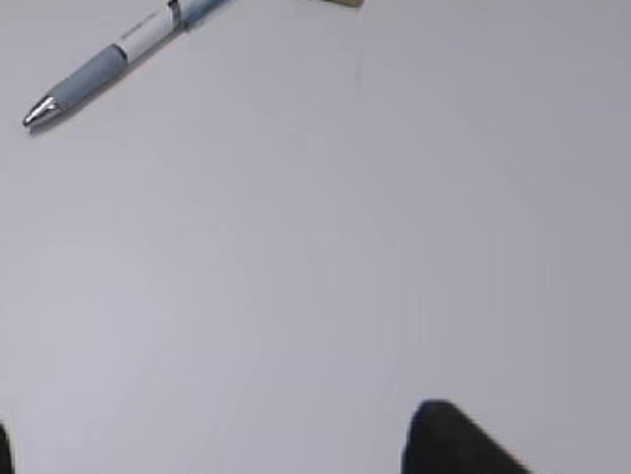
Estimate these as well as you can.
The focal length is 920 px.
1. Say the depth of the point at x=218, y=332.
Around 34.9 centimeters.
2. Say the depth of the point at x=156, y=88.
Around 40.4 centimeters.
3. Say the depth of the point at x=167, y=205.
Around 37.5 centimeters.
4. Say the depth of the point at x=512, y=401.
Around 34.9 centimeters.
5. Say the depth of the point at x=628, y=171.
Around 40.9 centimeters.
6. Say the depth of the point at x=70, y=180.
Around 37.6 centimeters.
